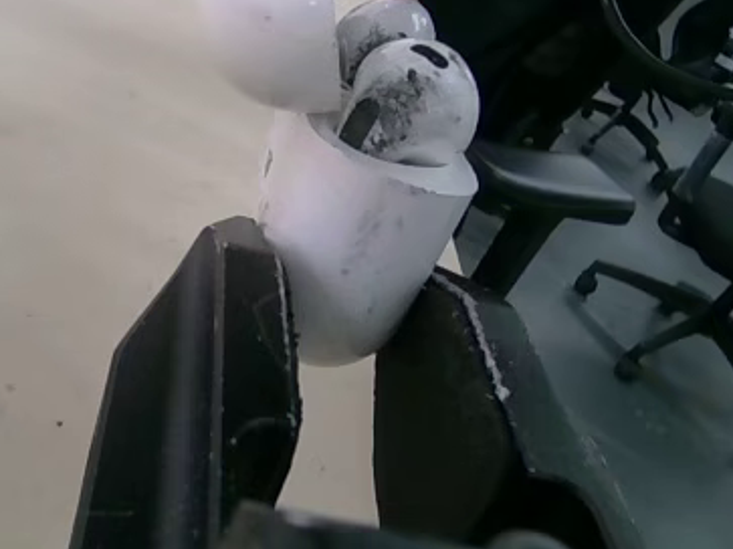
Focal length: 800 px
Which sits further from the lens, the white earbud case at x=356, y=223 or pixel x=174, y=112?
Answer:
Pixel x=174, y=112 is the farther one.
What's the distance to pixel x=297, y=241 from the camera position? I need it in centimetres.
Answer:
The depth is 8.2cm.
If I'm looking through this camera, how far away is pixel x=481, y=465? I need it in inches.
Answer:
Roughly 2.7in from the viewpoint.
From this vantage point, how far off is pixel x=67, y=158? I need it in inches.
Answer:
Close to 11.0in.
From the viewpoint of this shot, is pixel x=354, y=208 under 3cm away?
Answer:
no
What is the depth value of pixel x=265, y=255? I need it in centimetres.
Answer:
Its depth is about 8.0cm.
